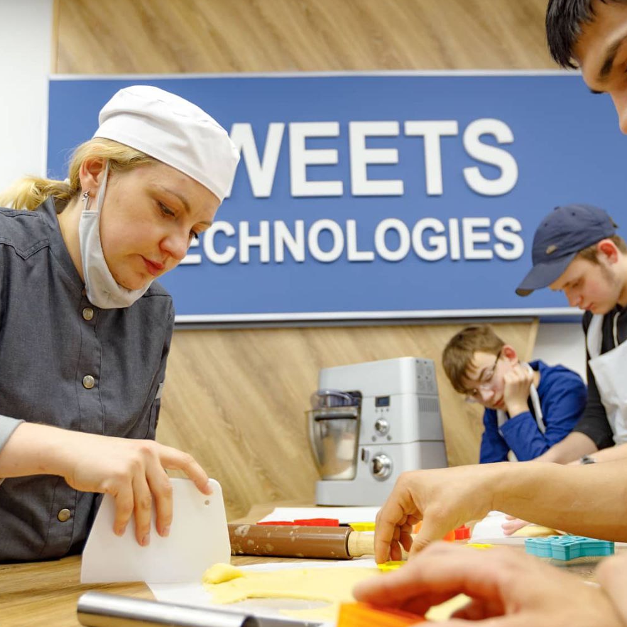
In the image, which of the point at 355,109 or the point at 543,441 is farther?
the point at 355,109

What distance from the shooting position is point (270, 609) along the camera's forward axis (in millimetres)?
617

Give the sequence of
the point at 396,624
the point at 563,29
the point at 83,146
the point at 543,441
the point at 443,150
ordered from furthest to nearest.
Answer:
the point at 443,150, the point at 543,441, the point at 83,146, the point at 563,29, the point at 396,624

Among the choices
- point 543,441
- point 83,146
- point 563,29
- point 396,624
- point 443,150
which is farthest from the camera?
point 443,150

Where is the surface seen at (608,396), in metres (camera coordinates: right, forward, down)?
(0.84, 2.06, 0.24)

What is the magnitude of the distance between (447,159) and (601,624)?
231 cm

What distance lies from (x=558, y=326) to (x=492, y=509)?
1.84 meters

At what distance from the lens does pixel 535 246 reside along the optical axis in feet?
6.84

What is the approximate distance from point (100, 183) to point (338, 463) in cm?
126

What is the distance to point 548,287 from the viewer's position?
6.90 ft

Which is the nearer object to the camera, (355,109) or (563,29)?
(563,29)

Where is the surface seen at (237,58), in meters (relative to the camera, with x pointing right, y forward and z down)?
(-0.27, 2.61, -0.91)

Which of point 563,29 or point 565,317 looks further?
point 565,317

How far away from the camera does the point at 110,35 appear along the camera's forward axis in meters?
2.59

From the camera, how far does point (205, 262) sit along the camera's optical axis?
2451 millimetres

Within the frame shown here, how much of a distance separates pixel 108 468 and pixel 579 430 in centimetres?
172

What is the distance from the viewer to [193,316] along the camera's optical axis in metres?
2.41

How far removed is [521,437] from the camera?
215 centimetres

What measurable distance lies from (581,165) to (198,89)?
1371 mm

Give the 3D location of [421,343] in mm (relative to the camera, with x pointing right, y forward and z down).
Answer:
(371, 2470, 106)

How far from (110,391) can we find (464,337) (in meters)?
1.40

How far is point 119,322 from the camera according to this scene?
3.78 feet

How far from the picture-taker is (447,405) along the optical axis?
2.42 m
